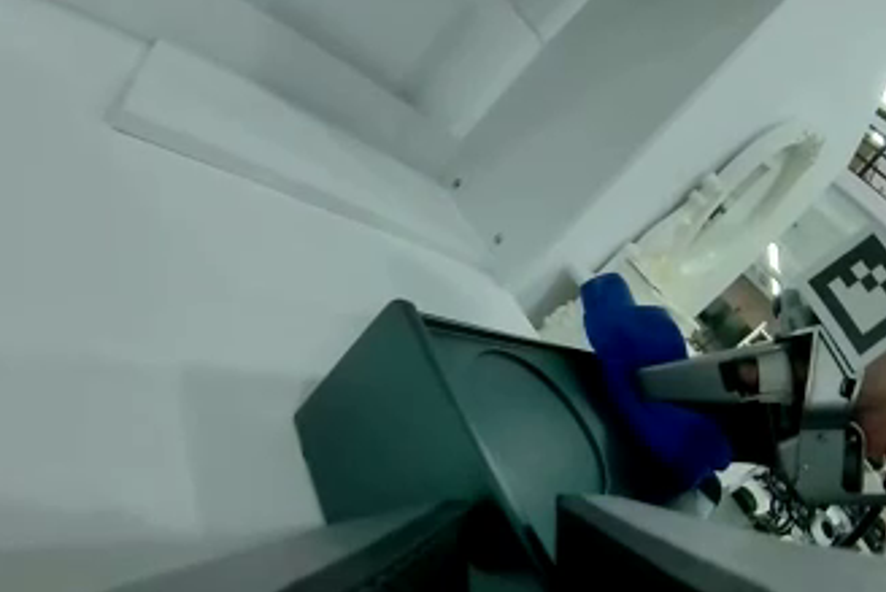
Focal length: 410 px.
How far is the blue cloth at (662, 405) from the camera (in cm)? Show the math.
Physical span ≈ 16.0 cm
Edge pixels: (605, 275), (697, 483)
Apparent span = √((697 − 605)² + (483 − 275)²) = 227 px
Distance = focal length × physical span ÷ apparent span = 410 × 16.0 ÷ 227 = 28.9 cm
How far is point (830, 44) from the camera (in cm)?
81.2
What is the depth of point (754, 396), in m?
0.227
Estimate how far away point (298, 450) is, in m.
0.159
